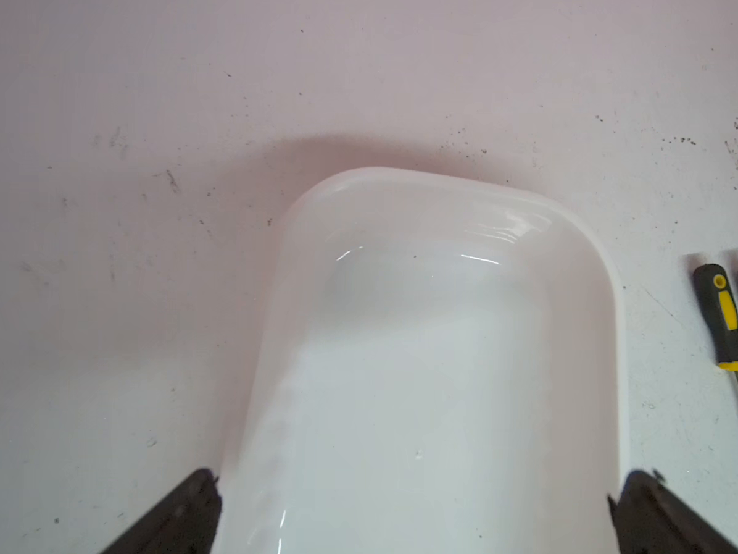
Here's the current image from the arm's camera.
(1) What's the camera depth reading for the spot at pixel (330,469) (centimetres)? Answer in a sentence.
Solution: It's about 22.9 centimeters away.
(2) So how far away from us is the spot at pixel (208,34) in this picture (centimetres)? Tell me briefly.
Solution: Depth: 29.1 centimeters.
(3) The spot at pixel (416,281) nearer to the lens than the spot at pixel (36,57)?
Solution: Yes
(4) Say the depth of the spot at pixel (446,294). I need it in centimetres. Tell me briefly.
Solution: Close to 24.5 centimeters.
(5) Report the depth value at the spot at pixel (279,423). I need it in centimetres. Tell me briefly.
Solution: Approximately 23.1 centimeters.
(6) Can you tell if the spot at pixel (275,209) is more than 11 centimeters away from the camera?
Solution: Yes
